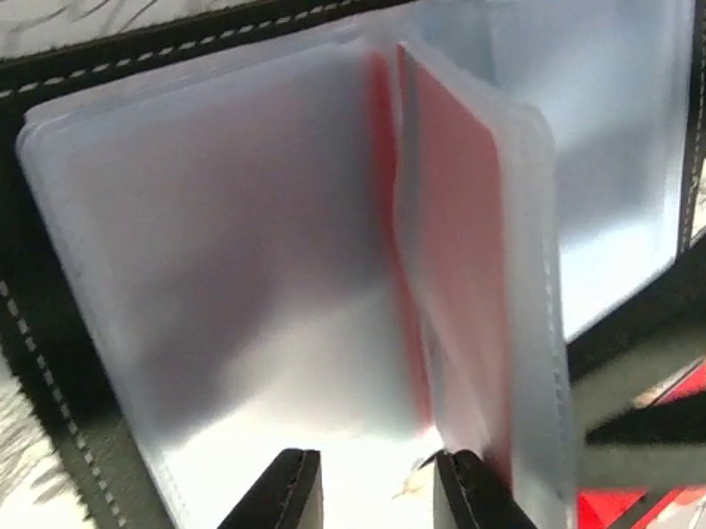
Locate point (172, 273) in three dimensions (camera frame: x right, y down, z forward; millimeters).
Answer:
(-28, 1, 102)

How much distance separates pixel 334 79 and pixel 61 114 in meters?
0.042

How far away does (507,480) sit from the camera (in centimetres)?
8.8

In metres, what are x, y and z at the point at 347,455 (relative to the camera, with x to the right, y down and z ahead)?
(-0.001, 0.040, 0.137)

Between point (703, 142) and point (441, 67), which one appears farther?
point (703, 142)

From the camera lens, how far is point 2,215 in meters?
0.087

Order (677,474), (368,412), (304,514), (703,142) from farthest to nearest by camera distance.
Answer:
1. (703,142)
2. (368,412)
3. (677,474)
4. (304,514)

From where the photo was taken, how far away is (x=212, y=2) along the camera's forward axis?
9.1cm

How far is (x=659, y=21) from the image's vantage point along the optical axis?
0.141 metres

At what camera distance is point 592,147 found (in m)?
0.144

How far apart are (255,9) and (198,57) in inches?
0.45

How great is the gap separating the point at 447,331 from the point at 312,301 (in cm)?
2.7

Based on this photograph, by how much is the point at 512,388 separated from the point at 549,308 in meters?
0.012

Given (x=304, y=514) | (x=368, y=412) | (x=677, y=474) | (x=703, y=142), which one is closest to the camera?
(x=304, y=514)

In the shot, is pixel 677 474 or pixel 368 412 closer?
pixel 677 474

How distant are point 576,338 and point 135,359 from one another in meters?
0.068

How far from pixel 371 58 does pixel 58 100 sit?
0.161 ft

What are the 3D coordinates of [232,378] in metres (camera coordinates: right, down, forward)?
(-0.021, 0.020, 0.115)

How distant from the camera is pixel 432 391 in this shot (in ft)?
0.457

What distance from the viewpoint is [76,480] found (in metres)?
0.106

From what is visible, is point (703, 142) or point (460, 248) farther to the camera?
point (703, 142)

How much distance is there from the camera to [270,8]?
0.095 metres

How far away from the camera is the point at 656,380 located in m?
0.089
